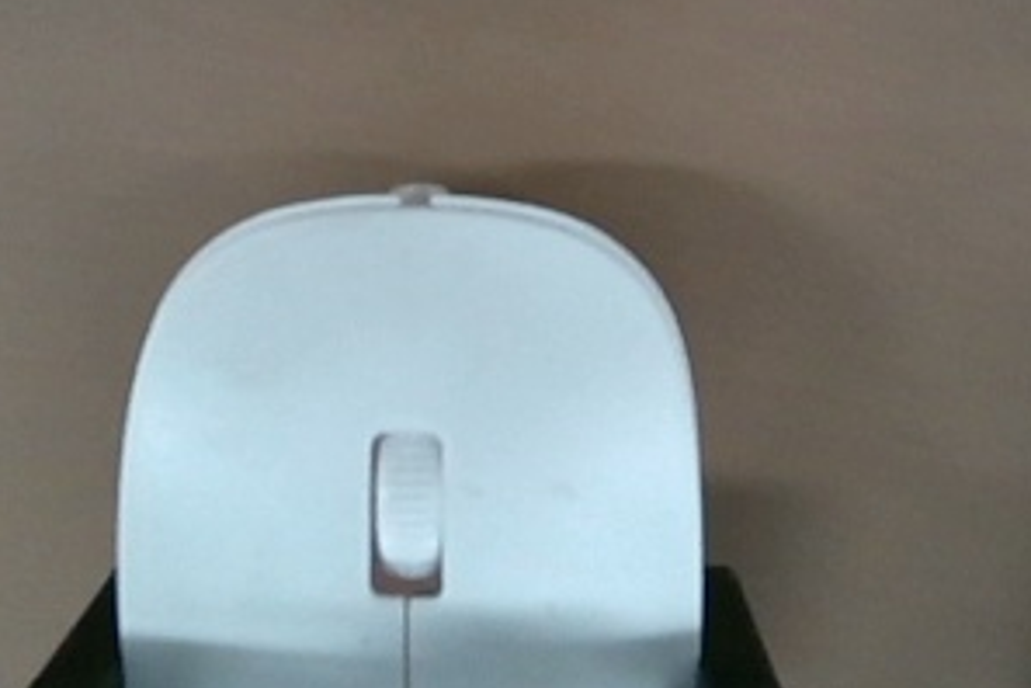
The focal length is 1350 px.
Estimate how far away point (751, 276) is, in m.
0.152
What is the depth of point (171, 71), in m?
0.152
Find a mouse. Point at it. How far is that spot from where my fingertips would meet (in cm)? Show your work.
Where the fingertips would meet: at (422, 677), depth ≈ 16.4 cm
Mouse: at (414, 498), depth ≈ 12.9 cm
Forward = object depth - fingertip depth = 12.9 - 16.4 = -3.5 cm
Right of the fingertips ≈ 0.1 cm
Down from the fingertips ≈ -3.1 cm
Distance = √(forward² + right² + down²) = √((-3.5)² + 0.1² + (-3.1)²) = 4.7 cm
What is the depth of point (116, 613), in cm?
14.4
